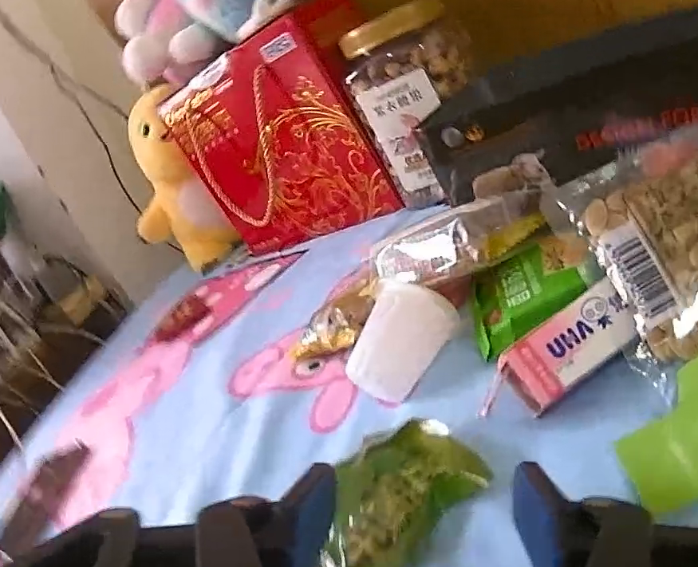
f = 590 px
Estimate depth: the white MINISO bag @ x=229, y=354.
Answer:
I'd need a view that shows the white MINISO bag, and this one doesn't.
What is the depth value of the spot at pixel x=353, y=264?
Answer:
Around 43.5 cm
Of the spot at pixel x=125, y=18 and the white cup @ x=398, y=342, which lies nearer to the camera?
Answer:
The white cup @ x=398, y=342
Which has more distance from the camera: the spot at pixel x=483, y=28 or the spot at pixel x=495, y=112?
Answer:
The spot at pixel x=483, y=28
